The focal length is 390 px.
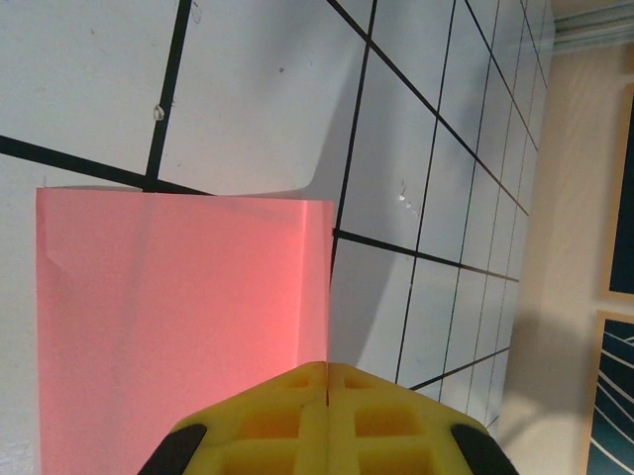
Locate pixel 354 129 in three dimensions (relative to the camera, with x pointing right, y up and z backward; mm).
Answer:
(20, 56, -196)

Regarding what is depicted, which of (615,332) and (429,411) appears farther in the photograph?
(615,332)

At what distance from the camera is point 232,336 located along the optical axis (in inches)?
5.71

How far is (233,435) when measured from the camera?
2.44 inches

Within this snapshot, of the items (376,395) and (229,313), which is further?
(229,313)

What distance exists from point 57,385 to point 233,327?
5.8 cm

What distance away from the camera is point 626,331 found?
0.56m

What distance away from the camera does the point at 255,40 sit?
141 mm

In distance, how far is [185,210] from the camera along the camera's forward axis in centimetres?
12.5

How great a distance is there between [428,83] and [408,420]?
0.24m

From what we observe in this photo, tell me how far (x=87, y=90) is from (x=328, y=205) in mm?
110

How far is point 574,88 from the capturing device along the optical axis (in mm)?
635

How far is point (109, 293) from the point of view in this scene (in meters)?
0.11

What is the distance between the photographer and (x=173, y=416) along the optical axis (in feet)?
0.42

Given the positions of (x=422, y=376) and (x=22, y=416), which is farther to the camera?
(x=422, y=376)

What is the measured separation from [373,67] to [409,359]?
198mm

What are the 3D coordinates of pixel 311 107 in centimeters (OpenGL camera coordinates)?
(-0.2, 5.7, -16.9)

